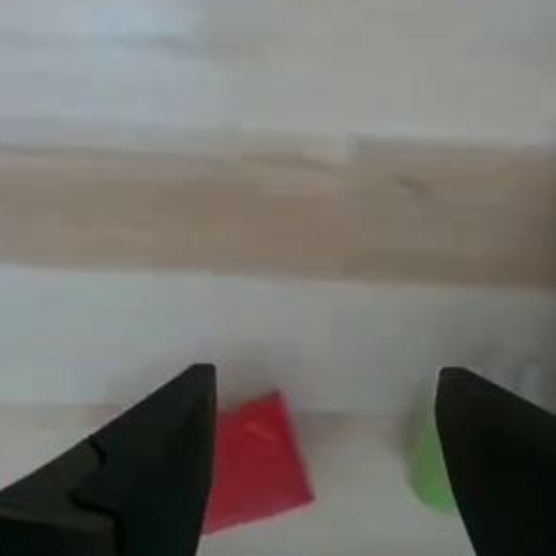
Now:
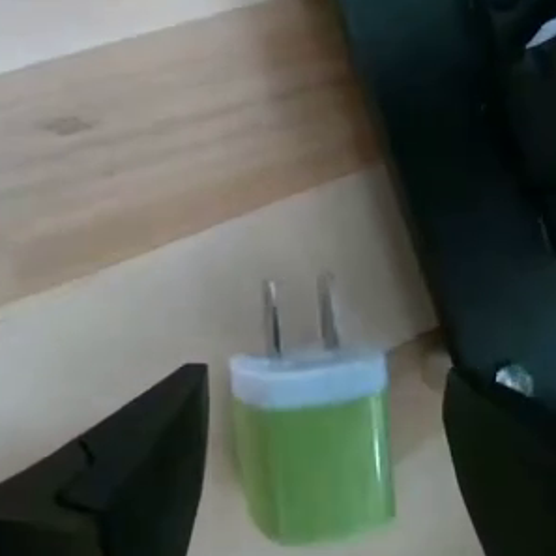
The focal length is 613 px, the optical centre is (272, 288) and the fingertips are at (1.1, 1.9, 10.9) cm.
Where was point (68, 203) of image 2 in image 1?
[389, 233]
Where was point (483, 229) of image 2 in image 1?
out of view
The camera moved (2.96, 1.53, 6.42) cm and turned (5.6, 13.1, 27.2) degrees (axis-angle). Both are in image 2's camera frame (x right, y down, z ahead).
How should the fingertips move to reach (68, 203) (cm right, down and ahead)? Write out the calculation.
Match in image 1: (389, 233)
Lens distortion: small
Corrected for the turn = (389, 233) rotated by (-5.6, -13.1, -27.2) degrees = (229, 277)
Shift in x = 229 - 68 = 161 px
Pixels from centre = 229 - 272 = -43 px
Depth = (focal length · move right - pixels from centre · move ahead) / shift = (613 · 2.96 - (-43) · 6.42) / 161 = (1814.48 - (-276.06)) / 161 = 2090.54 / 161 = 13.0 cm
Right of the camera = (x - centre x) · depth / focal length = (68 - 272) · 13.0 / 613 = -4.3 cm
Down from the camera = (y - centre y) · depth / focal length = (203 - 288) · 13.0 / 613 = -1.8 cm
From the fingertips = (right, down, depth) - fingertips = (-4.3, -1.8, 13.0) - (1.1, 1.9, 10.9) = (-5.4, -3.7, 2.1) cm
If I closed now, would that point be between the fingertips? no
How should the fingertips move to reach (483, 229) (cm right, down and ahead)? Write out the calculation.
Match in image 1: out of view, so can't triangulate
Depth ≈ 14.1 cm
Right of the camera = (x - centre x) · depth / focal length = (483 - 272) · 14.1 / 613 = 4.9 cm
Down from the camera = (y - centre y) · depth / focal length = (229 - 288) · 14.1 / 613 = -1.4 cm
From the fingertips = (right, down, depth) - fingertips = (4.9, -1.4, 14.1) - (1.1, 1.9, 10.9) = (3.8, -3.3, 3.2) cm
If I closed now, would that point be between the fingertips? no
